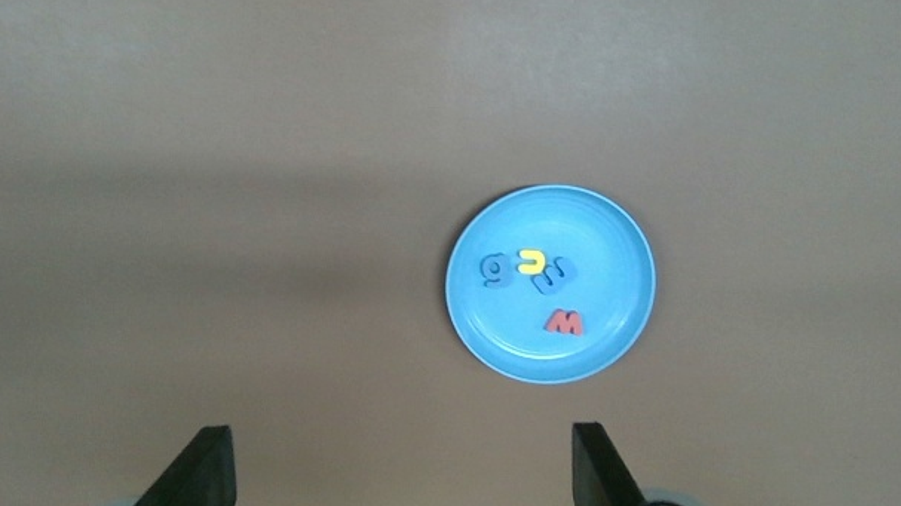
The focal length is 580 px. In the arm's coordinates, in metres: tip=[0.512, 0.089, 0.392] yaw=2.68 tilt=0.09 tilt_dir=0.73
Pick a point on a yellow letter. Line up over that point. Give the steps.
Yellow letter: at (532, 261)
Going straight down, the gripper lands at: (441, 201)
Offset right in the picture ≈ 0.087 m
Offset up in the picture ≈ -0.057 m
Picture right, in the arm's axes = (cos(yaw), sin(yaw)) = (cos(2.68), sin(2.68)) = (-0.895, 0.445)
Picture up, in the arm's axes = (-sin(yaw), cos(yaw)) = (-0.445, -0.895)
Move = offset right × picture right + offset up × picture up = 0.087 × (-0.895, 0.445) + (-0.057) × (-0.445, -0.895) = (-0.052, 0.090) m
New position = tip + move = (0.512, 0.089) + (-0.052, 0.090) = (0.460, 0.179) m
Length of the move = √((-0.052)² + 0.090²) = 0.104 m
Already lined up (within 0.02 m)? 0.104 ≥ 0.02, so no
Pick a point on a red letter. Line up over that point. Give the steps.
Red letter: at (564, 322)
Going straight down, the gripper lands at: (441, 201)
Offset right in the picture ≈ 0.121 m
Offset up in the picture ≈ -0.119 m
Picture right, in the arm's axes = (cos(yaw), sin(yaw)) = (cos(2.68), sin(2.68)) = (-0.895, 0.445)
Picture up, in the arm's axes = (-sin(yaw), cos(yaw)) = (-0.445, -0.895)
Move = offset right × picture right + offset up × picture up = 0.121 × (-0.895, 0.445) + (-0.119) × (-0.445, -0.895) = (-0.055, 0.160) m
New position = tip + move = (0.512, 0.089) + (-0.055, 0.160) = (0.457, 0.249) m
Length of the move = √((-0.055)² + 0.160²) = 0.169 m
Already lined up (within 0.02 m)? 0.169 ≥ 0.02, so no
